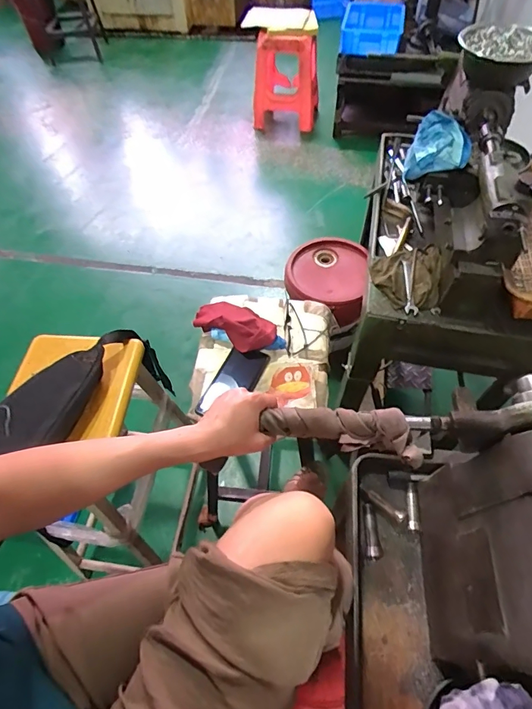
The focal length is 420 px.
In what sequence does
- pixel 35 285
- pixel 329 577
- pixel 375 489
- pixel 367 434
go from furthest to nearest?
pixel 35 285, pixel 375 489, pixel 367 434, pixel 329 577

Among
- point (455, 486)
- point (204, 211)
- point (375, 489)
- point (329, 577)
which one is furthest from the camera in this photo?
point (204, 211)

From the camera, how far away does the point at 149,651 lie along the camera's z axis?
1.272 ft

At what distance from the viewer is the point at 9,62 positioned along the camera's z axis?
2172 mm

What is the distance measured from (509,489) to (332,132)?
2610mm

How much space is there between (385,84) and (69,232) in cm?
183.7

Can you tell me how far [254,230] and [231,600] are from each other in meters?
2.102

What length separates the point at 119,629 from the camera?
41.8cm

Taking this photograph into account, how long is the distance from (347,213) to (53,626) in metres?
2.241

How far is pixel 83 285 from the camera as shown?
1.906 m

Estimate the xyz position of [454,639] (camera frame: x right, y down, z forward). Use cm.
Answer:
(22.4, 34.0, 49.3)

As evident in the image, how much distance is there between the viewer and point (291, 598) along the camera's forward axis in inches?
14.37

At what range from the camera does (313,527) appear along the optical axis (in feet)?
1.358

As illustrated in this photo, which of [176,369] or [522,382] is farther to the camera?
[176,369]

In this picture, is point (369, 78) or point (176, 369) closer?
point (176, 369)

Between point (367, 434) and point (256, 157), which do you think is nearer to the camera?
point (367, 434)

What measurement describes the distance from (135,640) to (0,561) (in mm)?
1073

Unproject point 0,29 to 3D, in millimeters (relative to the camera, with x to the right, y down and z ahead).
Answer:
(-1248, -1531, 1968)

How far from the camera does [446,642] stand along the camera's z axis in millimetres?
510

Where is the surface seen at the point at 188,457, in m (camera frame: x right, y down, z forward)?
(-0.083, 0.110, 0.445)

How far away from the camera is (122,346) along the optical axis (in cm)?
77.7

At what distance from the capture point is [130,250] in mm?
2063

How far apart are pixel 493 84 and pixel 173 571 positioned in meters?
1.020
